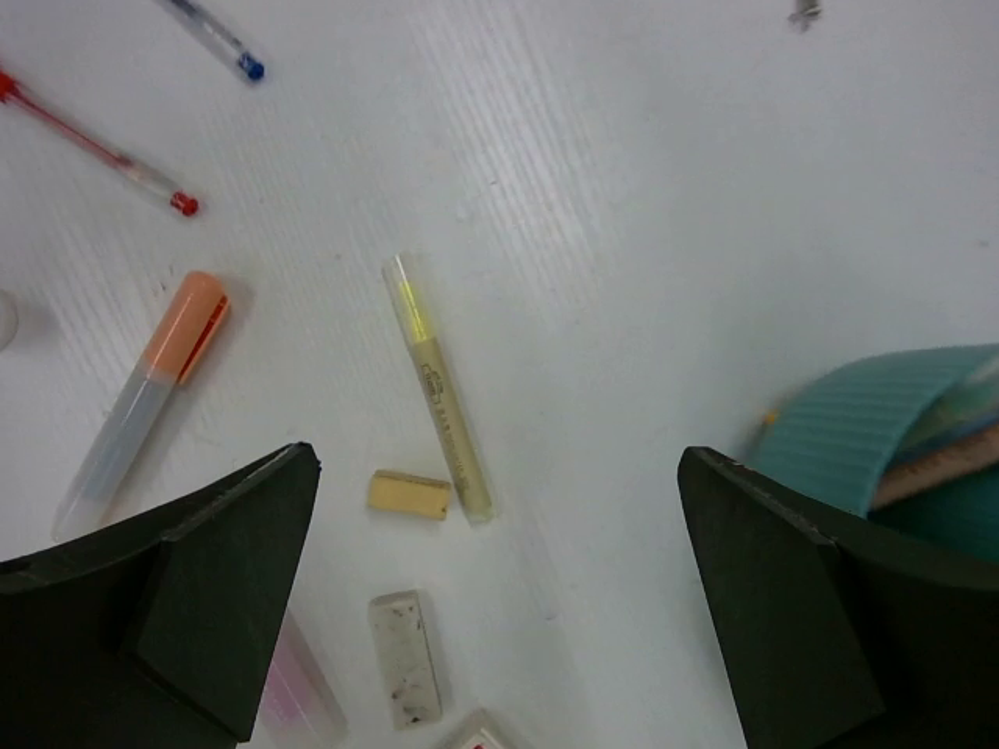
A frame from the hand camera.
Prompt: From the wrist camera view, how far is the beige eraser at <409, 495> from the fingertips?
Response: 0.104m.

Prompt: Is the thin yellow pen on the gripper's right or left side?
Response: Left.

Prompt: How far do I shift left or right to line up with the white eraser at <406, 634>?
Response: Left: 0.037m.

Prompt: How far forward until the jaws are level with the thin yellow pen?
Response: 0.085m.

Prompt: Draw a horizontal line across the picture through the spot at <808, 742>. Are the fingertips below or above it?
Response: Above.

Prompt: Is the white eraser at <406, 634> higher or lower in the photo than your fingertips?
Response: Lower.

